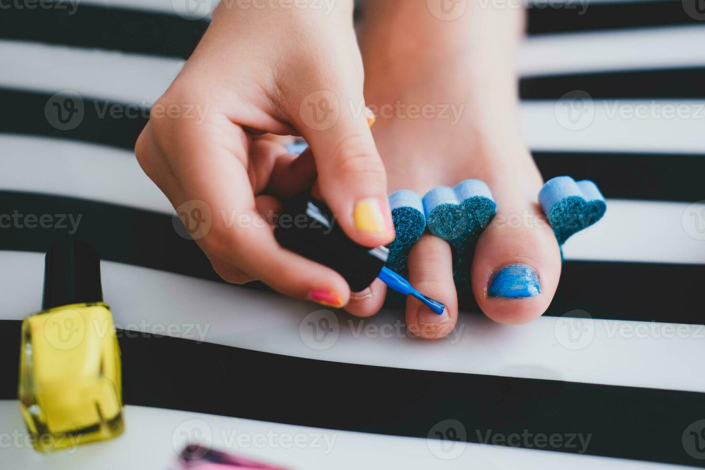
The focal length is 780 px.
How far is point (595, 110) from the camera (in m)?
0.309
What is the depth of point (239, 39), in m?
0.220
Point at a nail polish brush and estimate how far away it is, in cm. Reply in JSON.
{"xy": [337, 248], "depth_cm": 19.7}
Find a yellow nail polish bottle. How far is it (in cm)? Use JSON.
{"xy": [71, 355], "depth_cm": 18.2}
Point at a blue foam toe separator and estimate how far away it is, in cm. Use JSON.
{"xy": [460, 220], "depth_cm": 24.2}
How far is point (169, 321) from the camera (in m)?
0.229
